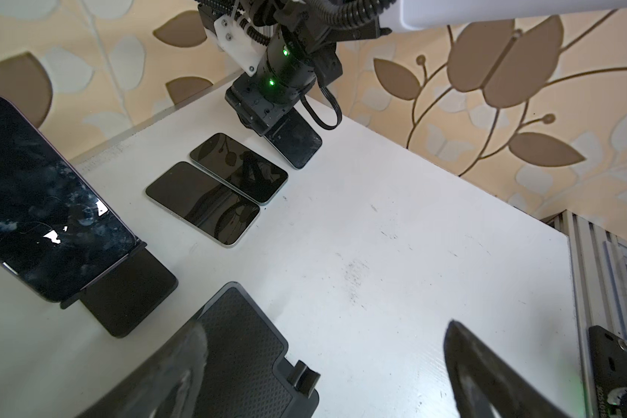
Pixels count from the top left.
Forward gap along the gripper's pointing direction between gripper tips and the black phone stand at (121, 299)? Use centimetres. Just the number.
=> 13.2
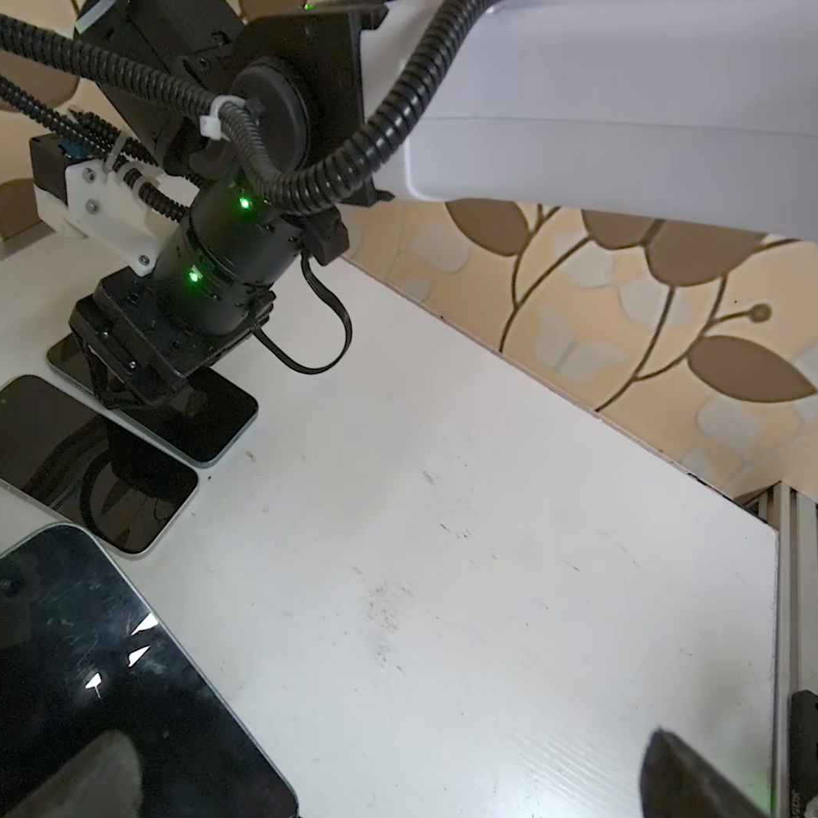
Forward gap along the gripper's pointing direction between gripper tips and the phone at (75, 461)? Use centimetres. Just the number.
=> 25.4
